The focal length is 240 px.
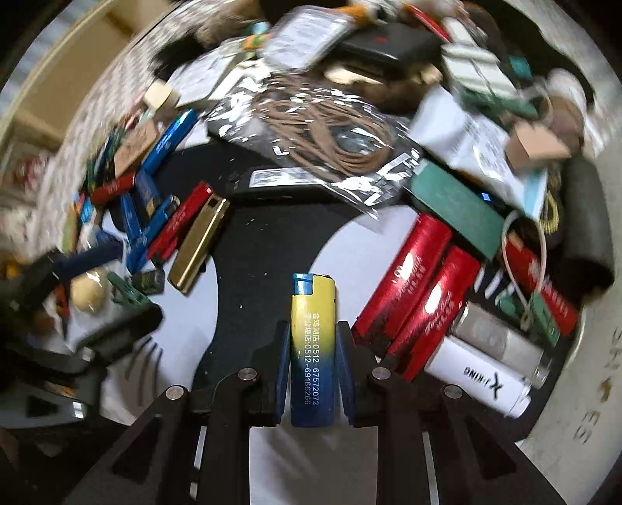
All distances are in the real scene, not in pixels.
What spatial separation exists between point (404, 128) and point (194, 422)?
185mm

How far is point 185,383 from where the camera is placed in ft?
0.435

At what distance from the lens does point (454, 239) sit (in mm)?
118

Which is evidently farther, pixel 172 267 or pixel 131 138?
pixel 131 138

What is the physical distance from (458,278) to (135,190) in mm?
284

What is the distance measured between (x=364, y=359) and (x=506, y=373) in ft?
0.285

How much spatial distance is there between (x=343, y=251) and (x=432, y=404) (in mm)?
87

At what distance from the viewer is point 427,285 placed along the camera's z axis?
11.0cm

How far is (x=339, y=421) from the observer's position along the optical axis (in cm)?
10.8

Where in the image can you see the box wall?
[591, 349]

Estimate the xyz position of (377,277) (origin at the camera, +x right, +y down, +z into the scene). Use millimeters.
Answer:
(33, 5, 121)

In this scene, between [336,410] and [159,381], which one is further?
[159,381]

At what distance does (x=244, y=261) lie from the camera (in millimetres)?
138

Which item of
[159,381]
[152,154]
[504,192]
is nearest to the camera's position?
[504,192]

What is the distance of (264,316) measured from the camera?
0.421ft

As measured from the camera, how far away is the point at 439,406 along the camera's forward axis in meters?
0.062

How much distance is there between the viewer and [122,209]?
7.01 inches

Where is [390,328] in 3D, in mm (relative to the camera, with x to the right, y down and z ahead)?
(37, 29, 109)
